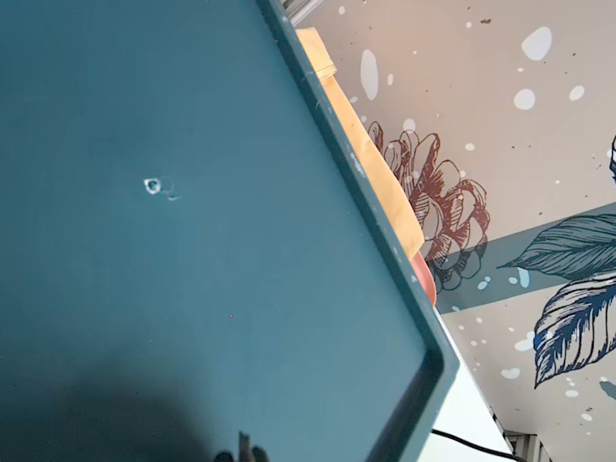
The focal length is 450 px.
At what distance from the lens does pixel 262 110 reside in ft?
0.484

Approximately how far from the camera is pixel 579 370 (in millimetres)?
720

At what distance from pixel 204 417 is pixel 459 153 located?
62.6cm

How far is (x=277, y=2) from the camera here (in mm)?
167

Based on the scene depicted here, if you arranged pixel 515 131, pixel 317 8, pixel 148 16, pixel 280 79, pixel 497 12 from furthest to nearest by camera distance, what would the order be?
pixel 317 8, pixel 515 131, pixel 497 12, pixel 280 79, pixel 148 16

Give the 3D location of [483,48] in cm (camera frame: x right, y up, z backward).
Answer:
(21.1, 21.5, -59.8)

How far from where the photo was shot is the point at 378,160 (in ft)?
2.072

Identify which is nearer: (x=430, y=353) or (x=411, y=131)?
(x=430, y=353)

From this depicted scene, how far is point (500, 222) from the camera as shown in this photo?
0.681m

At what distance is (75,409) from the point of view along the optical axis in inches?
3.02

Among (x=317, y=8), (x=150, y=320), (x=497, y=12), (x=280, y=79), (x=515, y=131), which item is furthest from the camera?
(x=317, y=8)

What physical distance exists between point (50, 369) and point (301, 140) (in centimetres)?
10.8

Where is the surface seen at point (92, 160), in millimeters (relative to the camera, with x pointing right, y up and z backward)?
(-49, 15, -95)

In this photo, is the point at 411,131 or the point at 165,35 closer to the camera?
the point at 165,35

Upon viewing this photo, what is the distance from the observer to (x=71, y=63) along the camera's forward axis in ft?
0.322

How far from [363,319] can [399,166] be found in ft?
1.910

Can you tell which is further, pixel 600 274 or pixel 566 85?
pixel 600 274

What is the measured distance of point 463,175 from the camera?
675 millimetres

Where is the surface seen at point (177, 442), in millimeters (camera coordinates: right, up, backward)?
(-27, -40, -90)

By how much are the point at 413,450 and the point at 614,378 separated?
0.683 metres

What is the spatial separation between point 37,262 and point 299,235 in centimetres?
7.9

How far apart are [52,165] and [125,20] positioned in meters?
0.049

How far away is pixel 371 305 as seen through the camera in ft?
0.524
